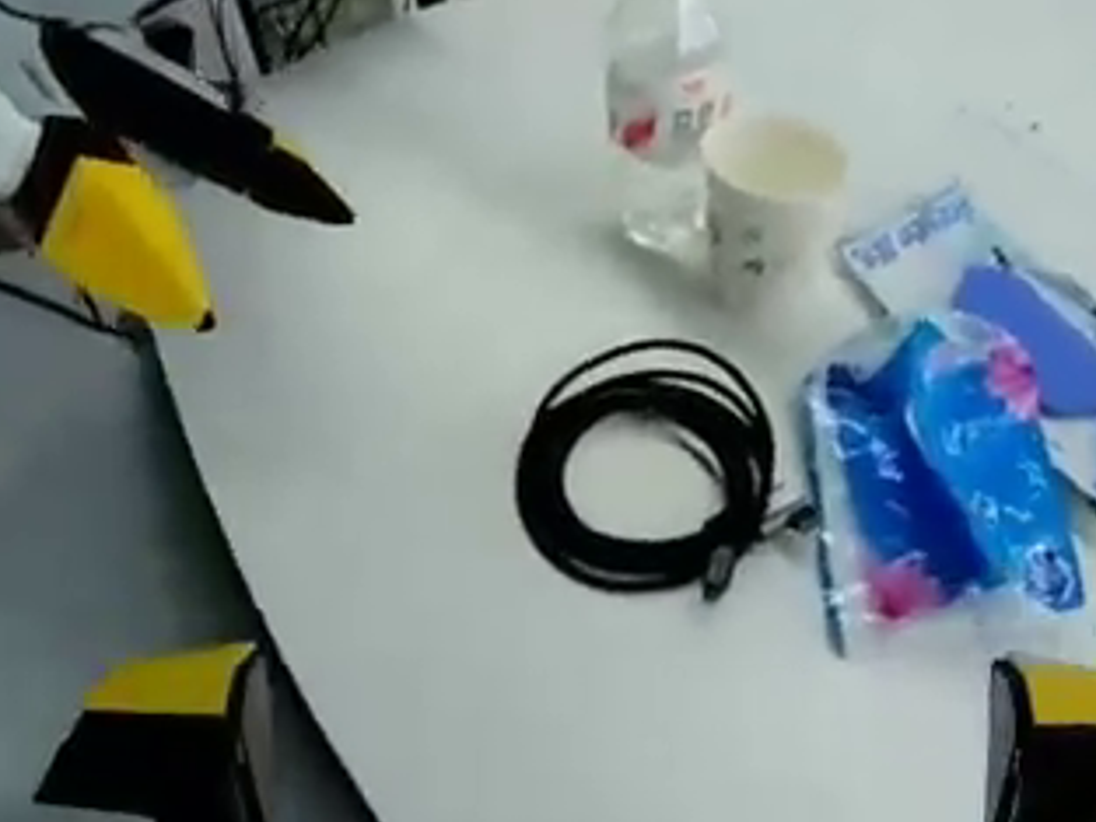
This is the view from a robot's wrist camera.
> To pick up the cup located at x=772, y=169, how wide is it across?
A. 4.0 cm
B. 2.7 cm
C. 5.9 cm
C
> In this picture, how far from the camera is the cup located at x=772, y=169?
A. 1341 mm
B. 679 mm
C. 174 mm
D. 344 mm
D
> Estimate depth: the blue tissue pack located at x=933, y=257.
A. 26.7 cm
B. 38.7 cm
B
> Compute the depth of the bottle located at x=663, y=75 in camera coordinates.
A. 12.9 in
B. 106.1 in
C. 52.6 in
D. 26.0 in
A
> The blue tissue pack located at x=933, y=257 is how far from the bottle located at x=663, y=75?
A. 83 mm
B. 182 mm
B
